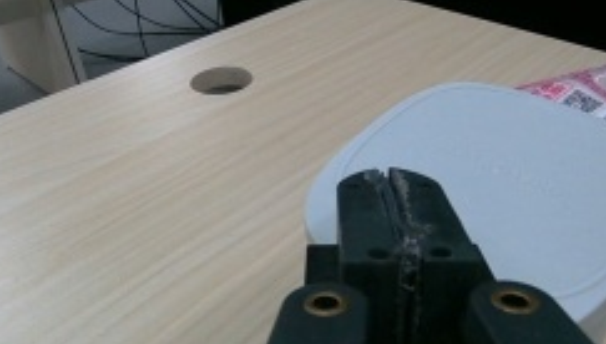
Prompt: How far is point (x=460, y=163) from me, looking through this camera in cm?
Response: 13.8 cm

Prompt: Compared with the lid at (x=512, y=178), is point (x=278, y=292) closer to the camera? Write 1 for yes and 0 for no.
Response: 0

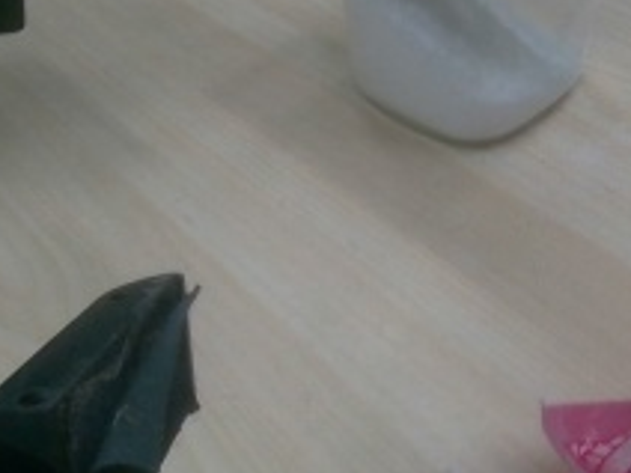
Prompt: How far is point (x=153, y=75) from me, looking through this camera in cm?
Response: 27.7 cm

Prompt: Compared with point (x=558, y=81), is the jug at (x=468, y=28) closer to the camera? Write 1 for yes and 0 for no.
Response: 1

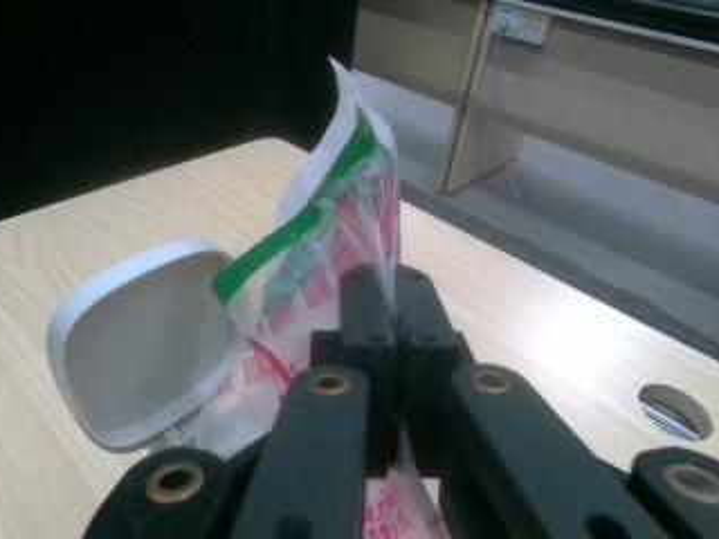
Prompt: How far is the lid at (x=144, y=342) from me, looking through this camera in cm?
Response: 17.6 cm

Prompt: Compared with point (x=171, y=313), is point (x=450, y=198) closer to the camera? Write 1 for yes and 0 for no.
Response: 0

